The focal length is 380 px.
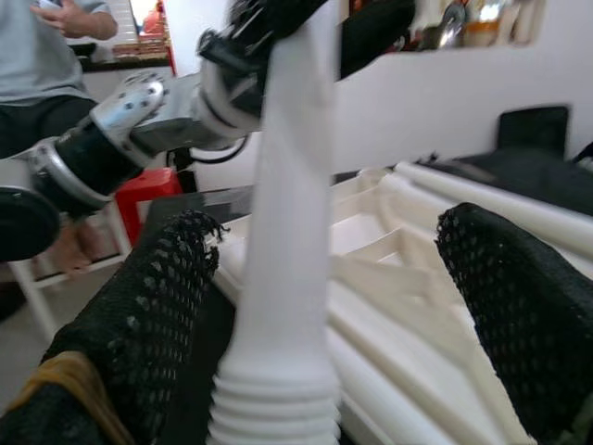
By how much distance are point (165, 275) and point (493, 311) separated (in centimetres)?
6.7

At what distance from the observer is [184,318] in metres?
0.078

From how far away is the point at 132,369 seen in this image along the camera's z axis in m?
0.061

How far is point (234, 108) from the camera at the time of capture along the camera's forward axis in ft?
0.760

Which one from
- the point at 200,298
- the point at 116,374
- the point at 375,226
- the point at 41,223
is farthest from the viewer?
the point at 375,226

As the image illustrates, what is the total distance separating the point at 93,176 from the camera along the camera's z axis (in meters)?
0.291

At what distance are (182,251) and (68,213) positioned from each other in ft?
0.882

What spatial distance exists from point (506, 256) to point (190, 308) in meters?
0.067

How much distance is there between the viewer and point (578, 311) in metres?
0.060

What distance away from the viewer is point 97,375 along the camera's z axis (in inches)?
2.25

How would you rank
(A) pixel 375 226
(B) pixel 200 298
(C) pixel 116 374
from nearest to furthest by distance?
(C) pixel 116 374, (B) pixel 200 298, (A) pixel 375 226

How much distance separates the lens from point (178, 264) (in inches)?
3.18

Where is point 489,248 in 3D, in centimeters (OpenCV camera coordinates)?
(4.2, 0.6, 8.1)

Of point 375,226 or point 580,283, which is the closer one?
point 580,283

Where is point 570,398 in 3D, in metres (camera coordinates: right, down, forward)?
(0.045, 0.029, 0.061)

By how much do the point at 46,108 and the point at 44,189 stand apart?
795 millimetres

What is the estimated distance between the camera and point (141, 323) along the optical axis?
0.211 ft

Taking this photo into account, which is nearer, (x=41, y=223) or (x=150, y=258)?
(x=150, y=258)

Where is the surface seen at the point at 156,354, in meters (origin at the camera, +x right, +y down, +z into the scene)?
(-0.025, 0.024, 0.067)

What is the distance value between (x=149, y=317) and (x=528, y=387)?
6.9cm

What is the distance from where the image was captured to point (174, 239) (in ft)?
0.276

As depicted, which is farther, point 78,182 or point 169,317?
point 78,182
